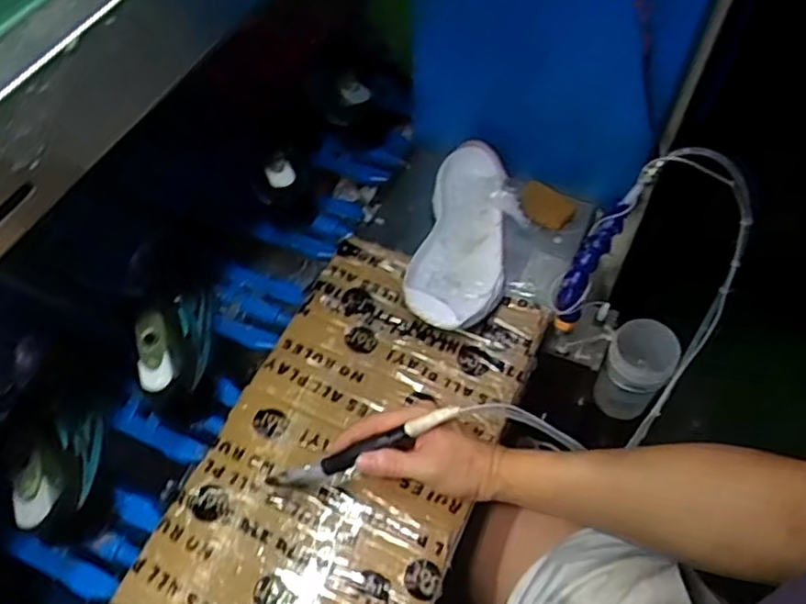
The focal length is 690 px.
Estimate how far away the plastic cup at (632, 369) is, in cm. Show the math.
Edges: (657, 320), (613, 418)
True size ≈ 12.8 cm
Apparent size = √((657 - 613)² + (418 - 320)²) = 107 px
Distance = focal length · true size / apparent size = 690 · 12.8 / 107 = 82.5 cm
